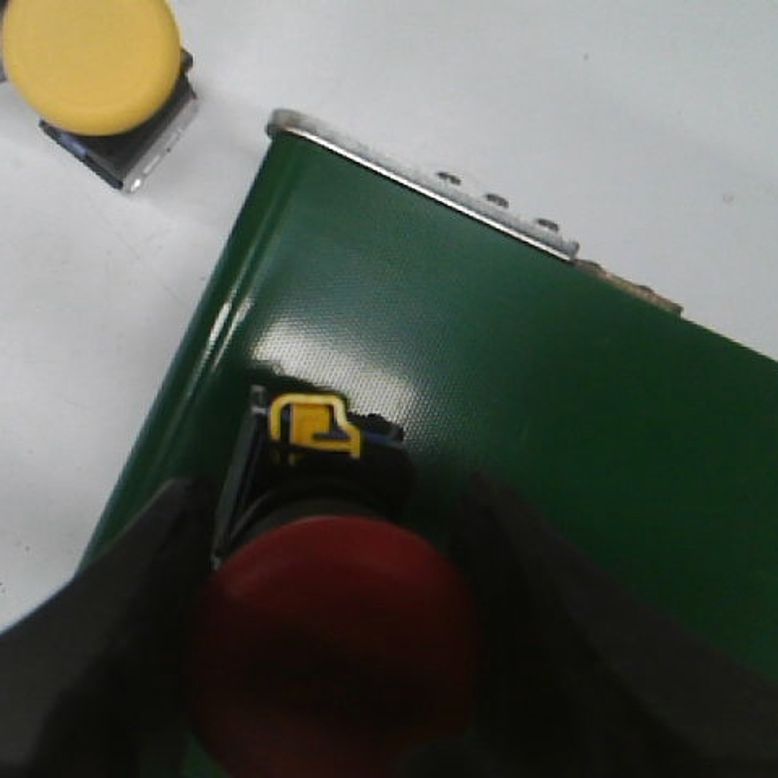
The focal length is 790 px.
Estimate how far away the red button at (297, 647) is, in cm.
10.1
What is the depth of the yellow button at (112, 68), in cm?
16.8
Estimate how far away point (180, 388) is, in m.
0.187
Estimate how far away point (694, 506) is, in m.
0.204
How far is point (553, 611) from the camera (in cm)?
8.7
